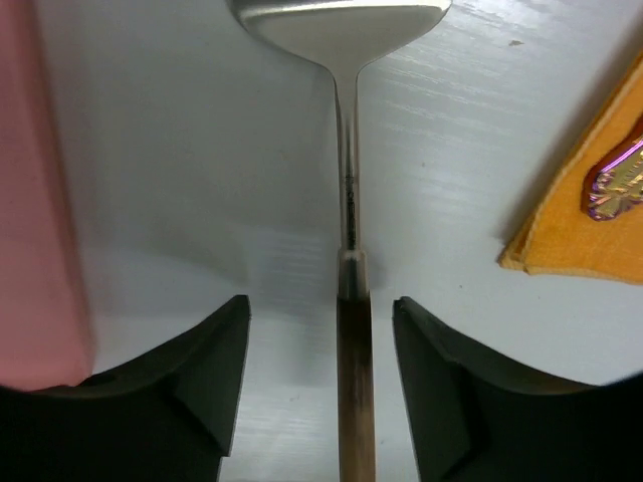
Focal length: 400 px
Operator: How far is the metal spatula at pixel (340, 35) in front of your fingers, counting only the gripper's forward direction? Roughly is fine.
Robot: The metal spatula at pixel (340, 35): 3 cm.
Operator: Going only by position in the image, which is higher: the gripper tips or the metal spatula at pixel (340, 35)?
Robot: In the image, the metal spatula at pixel (340, 35) appears higher than the gripper tips.
